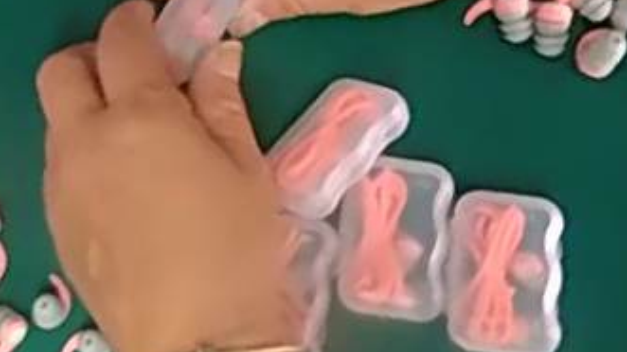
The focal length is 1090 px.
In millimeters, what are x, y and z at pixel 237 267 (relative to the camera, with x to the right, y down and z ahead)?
(-23, 27, 322)

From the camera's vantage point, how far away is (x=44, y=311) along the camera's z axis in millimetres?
369

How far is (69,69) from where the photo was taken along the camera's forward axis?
360mm

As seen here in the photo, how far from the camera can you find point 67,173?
0.342 metres

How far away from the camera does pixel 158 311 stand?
0.320 m

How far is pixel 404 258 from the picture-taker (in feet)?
1.270

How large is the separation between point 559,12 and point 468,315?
0.122 meters

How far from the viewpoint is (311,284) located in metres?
0.385

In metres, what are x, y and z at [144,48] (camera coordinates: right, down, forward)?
(-0.056, -0.043, 0.357)

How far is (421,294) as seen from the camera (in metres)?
0.385

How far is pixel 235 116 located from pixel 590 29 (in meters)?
0.150

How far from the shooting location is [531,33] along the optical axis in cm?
42.1

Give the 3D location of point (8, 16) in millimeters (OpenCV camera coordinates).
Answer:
(-120, -63, 414)

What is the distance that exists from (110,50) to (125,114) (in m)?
0.032

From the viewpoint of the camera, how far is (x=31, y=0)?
421 mm
